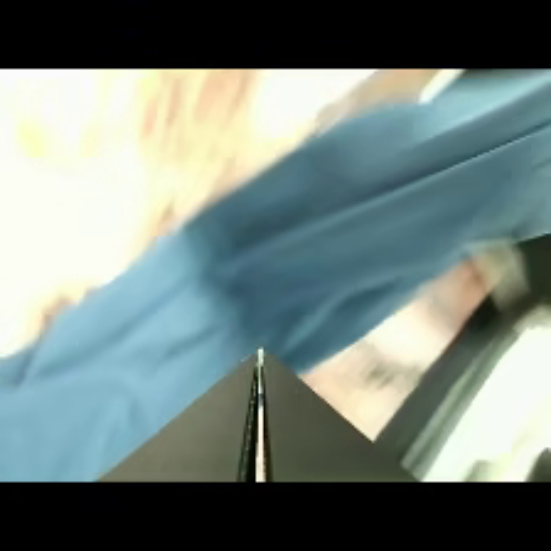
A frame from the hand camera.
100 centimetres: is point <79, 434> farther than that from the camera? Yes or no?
No.
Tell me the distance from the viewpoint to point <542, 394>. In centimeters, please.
~81.9 centimetres.
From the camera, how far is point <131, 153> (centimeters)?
~54.8 centimetres.
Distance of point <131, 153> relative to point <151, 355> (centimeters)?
~18.8 centimetres.
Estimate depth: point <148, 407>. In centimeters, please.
~50.1 centimetres.
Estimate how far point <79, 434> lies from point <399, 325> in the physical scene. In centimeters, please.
~39.4 centimetres.
